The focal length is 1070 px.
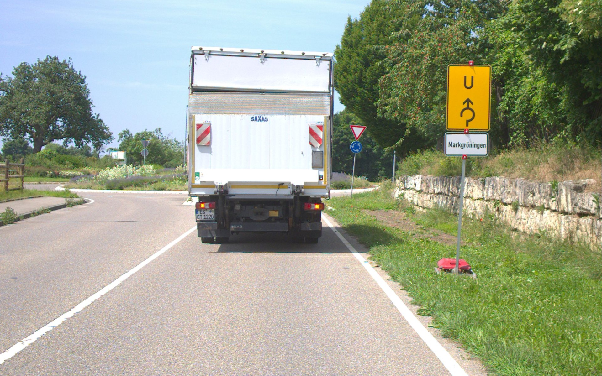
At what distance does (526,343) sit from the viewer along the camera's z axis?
9.19 meters

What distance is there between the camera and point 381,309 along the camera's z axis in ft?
39.1

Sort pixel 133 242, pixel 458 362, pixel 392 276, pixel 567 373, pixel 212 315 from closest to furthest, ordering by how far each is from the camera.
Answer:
pixel 567 373 < pixel 458 362 < pixel 212 315 < pixel 392 276 < pixel 133 242

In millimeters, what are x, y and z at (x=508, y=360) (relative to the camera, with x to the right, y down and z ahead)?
(1624, 1355, 8327)

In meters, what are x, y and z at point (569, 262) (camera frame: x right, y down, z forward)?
(4.35, 1.24, 17.26)

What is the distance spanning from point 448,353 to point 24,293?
5.91m

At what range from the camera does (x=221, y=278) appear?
1519cm

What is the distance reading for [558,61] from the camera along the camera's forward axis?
21.6 metres

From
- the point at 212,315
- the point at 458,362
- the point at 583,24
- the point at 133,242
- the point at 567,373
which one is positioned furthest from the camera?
the point at 133,242

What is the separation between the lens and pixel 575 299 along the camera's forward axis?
12.7 meters

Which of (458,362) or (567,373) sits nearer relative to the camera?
(567,373)

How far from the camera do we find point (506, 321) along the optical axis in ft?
33.2

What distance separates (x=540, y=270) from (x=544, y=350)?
6.76 m

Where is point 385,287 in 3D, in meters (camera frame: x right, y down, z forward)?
(1.14, 1.35, 14.12)

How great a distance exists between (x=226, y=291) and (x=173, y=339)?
3.74 metres

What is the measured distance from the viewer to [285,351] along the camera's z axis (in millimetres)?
9238

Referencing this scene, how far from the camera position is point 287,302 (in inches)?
491

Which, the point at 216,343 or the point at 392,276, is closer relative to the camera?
the point at 216,343

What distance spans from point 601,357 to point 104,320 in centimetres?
504

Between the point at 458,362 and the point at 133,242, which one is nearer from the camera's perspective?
the point at 458,362

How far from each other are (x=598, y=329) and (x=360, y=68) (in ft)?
141

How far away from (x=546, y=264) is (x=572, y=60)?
5464 mm

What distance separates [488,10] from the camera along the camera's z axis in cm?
2884
